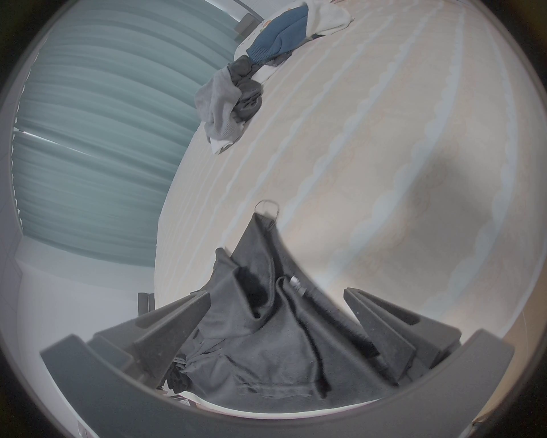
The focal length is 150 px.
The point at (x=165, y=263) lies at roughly 59.4 cm from the camera.
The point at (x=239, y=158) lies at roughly 27.2 cm from the camera.
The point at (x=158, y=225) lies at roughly 118.2 cm from the camera.
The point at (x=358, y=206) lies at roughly 11.2 cm from the camera.
